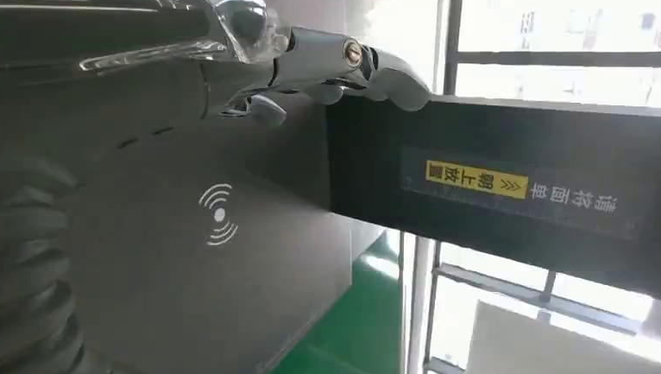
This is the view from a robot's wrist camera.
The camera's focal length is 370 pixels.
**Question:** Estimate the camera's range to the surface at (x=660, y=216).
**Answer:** ~23.7cm

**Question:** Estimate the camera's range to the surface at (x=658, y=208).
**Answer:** ~23.6cm

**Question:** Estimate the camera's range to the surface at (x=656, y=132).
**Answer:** ~22.7cm

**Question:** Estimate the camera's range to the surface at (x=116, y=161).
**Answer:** ~21.2cm

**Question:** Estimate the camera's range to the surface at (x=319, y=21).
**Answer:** ~32.6cm

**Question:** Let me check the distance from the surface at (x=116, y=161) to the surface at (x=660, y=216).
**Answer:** ~34.1cm

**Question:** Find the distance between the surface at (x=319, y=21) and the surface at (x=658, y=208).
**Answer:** ~28.9cm

